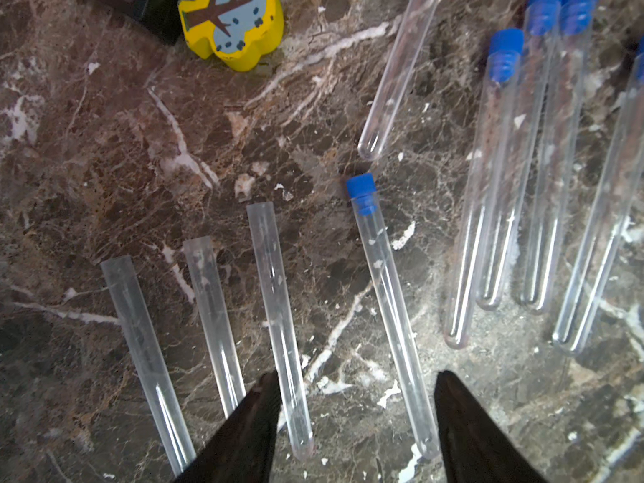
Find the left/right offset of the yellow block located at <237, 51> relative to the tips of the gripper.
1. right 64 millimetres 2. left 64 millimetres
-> 2
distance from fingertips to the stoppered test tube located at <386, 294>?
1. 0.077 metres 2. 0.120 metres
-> 1
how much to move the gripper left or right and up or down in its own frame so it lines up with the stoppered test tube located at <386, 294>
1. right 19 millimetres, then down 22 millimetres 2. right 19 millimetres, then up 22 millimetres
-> 1
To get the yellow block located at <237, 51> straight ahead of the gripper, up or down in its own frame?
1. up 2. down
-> 1
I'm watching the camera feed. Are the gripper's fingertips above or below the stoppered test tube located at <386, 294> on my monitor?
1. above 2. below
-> 2
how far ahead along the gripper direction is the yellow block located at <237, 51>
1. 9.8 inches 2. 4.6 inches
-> 2
